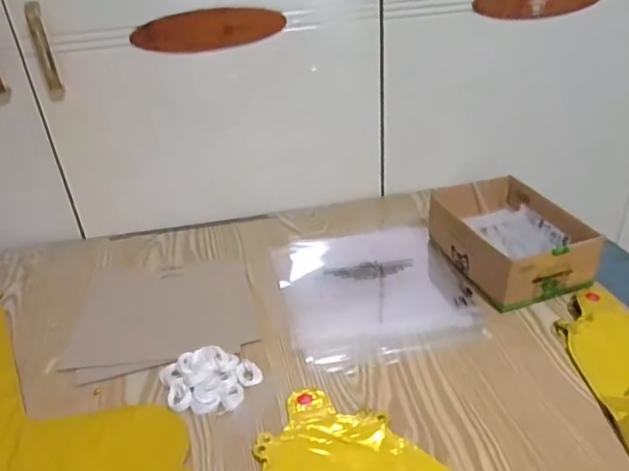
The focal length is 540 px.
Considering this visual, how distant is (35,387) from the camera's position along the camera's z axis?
0.550 metres

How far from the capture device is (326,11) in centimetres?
75.4

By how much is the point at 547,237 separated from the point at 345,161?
0.325m

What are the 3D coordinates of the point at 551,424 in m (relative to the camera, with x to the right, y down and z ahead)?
(0.208, 0.166, 0.467)

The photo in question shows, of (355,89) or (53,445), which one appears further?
(355,89)

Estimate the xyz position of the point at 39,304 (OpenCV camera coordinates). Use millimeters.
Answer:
(-337, 84, 665)

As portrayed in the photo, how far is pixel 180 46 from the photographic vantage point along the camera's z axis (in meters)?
0.713

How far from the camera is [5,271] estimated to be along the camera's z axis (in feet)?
2.412

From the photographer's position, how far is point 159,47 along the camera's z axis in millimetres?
707

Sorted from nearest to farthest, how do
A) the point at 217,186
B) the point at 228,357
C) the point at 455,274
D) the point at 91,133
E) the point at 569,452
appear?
the point at 569,452, the point at 228,357, the point at 455,274, the point at 91,133, the point at 217,186

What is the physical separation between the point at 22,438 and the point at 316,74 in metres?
0.579

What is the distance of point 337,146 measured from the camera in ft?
2.752

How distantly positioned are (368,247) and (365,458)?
1.022ft

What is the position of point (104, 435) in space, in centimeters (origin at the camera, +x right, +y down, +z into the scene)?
(-19.0, 18.2, 48.9)

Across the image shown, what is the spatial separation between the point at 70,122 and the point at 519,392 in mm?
639

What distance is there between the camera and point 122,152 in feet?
2.479

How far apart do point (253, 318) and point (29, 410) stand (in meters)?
0.239

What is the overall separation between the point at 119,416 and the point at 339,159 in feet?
1.635

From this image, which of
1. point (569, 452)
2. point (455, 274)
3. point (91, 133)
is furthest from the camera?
point (91, 133)

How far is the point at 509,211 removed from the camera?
2.360 feet

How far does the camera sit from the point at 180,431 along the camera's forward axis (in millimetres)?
487

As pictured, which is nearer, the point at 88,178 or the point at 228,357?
the point at 228,357

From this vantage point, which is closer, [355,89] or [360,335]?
[360,335]
